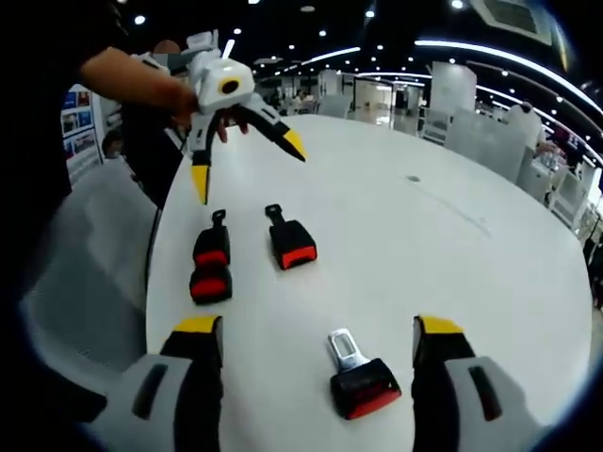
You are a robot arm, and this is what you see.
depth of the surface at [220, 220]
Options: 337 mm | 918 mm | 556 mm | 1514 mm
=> 337 mm
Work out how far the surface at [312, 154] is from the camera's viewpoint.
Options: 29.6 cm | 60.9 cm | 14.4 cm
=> 60.9 cm
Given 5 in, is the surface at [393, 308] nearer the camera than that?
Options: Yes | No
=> No
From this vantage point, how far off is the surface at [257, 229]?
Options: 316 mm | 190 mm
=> 316 mm
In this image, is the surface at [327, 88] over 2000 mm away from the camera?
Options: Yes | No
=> Yes
